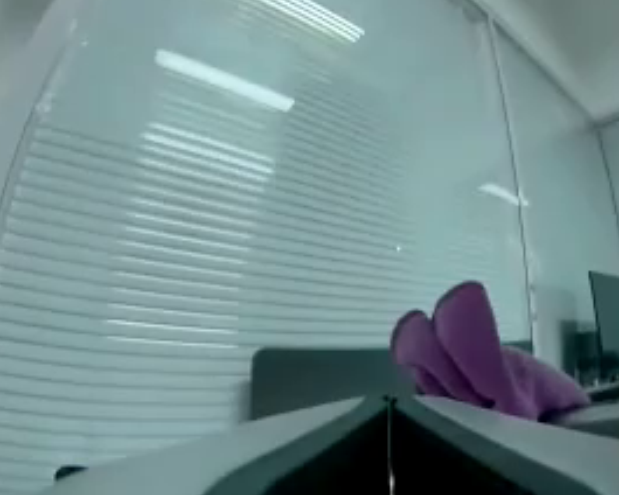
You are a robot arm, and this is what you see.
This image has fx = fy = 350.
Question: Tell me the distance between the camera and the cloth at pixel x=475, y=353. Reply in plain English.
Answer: The camera is 0.120 metres from the cloth at pixel x=475, y=353.

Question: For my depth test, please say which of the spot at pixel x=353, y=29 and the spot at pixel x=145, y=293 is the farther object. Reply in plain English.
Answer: The spot at pixel x=353, y=29 is further.

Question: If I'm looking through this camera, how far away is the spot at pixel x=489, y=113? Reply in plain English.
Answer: 1.078 metres from the camera.

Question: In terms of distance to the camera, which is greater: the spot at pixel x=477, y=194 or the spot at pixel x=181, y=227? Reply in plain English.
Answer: The spot at pixel x=477, y=194, I'd say.

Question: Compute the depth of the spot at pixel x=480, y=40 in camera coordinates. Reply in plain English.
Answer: The camera is 1.177 metres from the spot at pixel x=480, y=40.

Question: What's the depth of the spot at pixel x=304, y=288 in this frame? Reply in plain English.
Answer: Depth: 0.633 metres.

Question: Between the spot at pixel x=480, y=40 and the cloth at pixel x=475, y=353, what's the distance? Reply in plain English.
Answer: They're about 1.508 metres apart.

